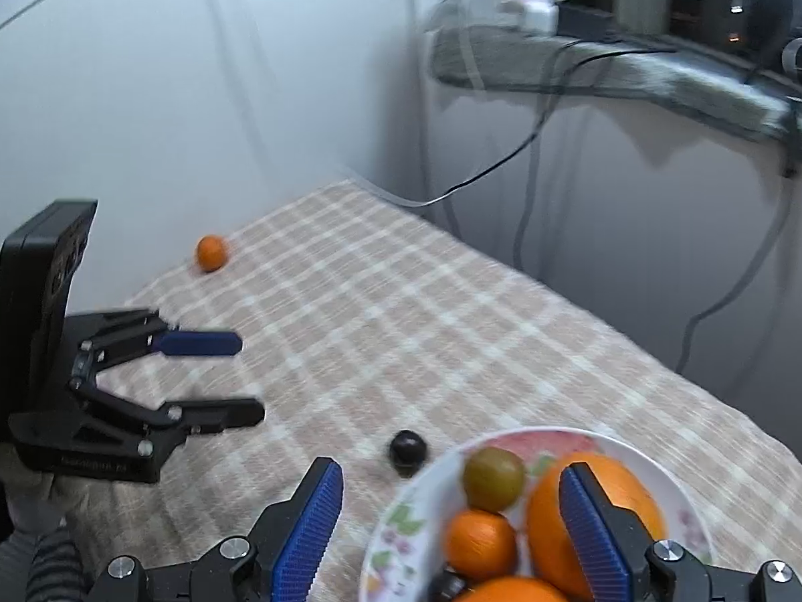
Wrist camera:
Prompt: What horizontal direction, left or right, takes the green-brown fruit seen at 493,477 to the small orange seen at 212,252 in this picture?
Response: left

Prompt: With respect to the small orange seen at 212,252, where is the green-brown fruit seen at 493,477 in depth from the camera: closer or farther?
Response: closer

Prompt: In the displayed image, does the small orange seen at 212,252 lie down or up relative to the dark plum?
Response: up

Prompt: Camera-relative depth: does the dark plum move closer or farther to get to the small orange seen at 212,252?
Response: farther

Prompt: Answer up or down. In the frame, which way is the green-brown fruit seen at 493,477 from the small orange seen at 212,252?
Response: down

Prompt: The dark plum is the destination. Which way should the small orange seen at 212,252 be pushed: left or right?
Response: right

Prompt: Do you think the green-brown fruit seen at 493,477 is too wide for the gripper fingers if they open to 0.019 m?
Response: yes

